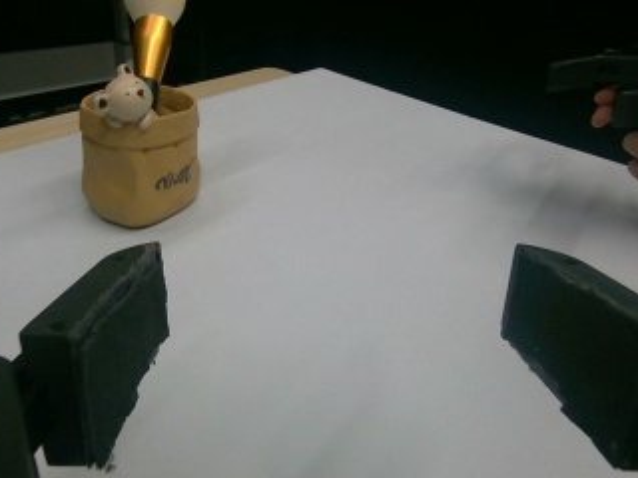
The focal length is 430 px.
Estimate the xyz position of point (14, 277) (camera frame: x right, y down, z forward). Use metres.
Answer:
(-0.181, 0.023, 0.247)

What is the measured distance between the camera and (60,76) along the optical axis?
1.603 metres

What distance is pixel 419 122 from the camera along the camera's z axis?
55.3 cm

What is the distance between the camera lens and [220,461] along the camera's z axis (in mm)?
184

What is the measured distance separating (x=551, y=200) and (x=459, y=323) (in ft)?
0.752

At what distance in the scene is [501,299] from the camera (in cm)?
30.1

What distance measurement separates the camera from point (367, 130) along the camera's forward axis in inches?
19.93

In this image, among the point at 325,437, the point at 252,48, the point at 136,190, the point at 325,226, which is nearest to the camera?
the point at 325,437

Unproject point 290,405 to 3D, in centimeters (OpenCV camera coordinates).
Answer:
(-1.4, 8.1, 21.1)

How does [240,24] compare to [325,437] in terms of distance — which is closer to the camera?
[325,437]

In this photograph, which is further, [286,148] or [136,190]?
[286,148]

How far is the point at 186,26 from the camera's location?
90.04 inches

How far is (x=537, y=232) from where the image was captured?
37.9 cm

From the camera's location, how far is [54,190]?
32.2 centimetres

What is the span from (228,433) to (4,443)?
0.163 meters

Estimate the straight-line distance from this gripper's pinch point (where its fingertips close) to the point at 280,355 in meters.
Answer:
0.135

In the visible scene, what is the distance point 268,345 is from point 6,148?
35.1 centimetres

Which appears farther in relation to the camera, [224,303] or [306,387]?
[224,303]

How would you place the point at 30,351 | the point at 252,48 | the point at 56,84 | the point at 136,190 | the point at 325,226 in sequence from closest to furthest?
the point at 30,351 < the point at 136,190 < the point at 325,226 < the point at 252,48 < the point at 56,84

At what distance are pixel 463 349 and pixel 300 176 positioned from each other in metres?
0.211

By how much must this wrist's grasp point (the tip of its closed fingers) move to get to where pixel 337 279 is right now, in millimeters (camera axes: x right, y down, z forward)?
(9, 20, 177)

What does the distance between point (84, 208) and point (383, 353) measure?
0.235 meters

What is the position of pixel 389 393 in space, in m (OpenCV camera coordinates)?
(0.036, 0.080, 0.226)

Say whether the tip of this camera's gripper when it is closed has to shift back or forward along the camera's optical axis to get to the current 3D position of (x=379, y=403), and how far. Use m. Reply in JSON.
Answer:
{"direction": "forward", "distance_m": 0.106}

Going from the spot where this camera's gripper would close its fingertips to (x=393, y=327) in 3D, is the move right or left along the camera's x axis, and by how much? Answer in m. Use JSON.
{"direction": "right", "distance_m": 0.041}

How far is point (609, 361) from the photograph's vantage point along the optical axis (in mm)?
74

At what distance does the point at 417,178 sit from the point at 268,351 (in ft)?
0.856
